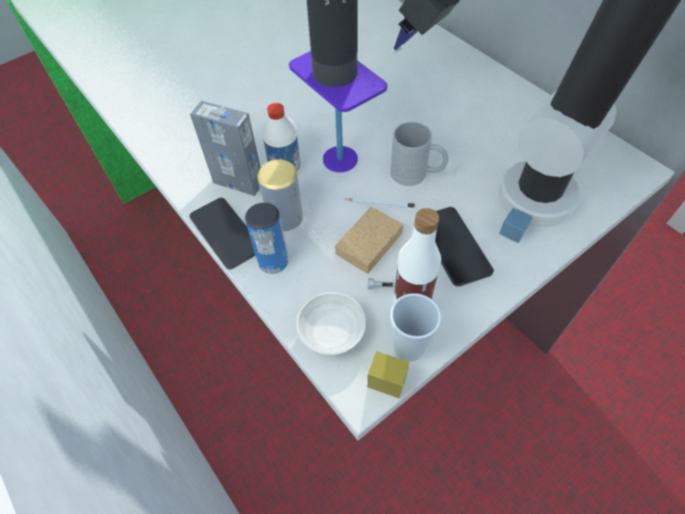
Weighing pixel (526,179) against the bottle near (419,258) for camera distance, the nearer is the bottle near (419,258).
A straight line from the bottle near (419,258) to the cup near (413,322) would be 5 inches long.
The distance of the phone near (460,249) from pixel (526,179) is about 7 inches.
Between pixel (653,20) and the phone near (460,249), the greater distance from the camera belongs to the phone near (460,249).
The estimated depth of pixel (277,111) from the camera is 35 inches.
In the comparison between pixel (539,451) and the cup near (413,322), the closer to the camera is the cup near (413,322).
Measured point to point, pixel (539,451) and pixel (277,111) are 49 inches apart.
